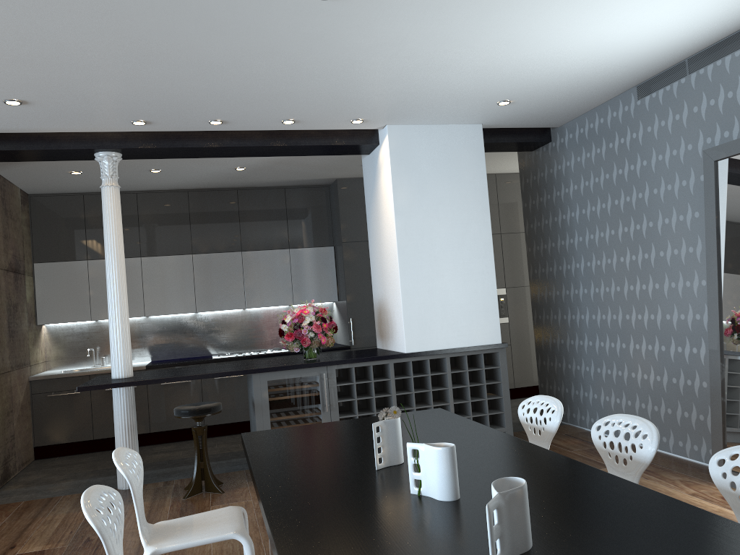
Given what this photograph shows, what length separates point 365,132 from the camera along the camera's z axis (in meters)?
6.03

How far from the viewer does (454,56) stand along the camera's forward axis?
14.0ft

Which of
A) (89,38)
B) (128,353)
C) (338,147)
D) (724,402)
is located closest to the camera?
(89,38)

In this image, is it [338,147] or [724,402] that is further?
[338,147]

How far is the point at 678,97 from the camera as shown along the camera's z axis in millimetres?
4775

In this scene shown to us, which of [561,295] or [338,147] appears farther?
[561,295]

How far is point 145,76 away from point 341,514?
3287 millimetres

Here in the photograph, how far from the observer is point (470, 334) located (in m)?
5.87

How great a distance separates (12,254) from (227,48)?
4200 millimetres

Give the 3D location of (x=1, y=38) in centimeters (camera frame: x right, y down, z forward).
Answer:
(-201, -130, 349)

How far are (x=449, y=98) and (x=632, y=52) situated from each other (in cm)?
139

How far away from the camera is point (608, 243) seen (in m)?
5.73

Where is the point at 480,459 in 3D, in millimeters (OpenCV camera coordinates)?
(449, 739, 2594)

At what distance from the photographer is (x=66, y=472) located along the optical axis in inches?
245

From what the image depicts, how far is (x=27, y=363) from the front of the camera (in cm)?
694

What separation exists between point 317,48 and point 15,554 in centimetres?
370

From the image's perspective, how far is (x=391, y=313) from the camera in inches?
238

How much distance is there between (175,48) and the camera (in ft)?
12.4

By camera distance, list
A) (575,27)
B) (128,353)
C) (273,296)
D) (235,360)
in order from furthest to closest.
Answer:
(273,296) → (235,360) → (128,353) → (575,27)

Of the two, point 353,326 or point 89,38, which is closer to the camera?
point 89,38

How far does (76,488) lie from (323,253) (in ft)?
13.0

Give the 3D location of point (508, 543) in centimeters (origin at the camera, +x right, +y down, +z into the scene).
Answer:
(35, 67, 160)

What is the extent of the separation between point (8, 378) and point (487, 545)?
5.97m
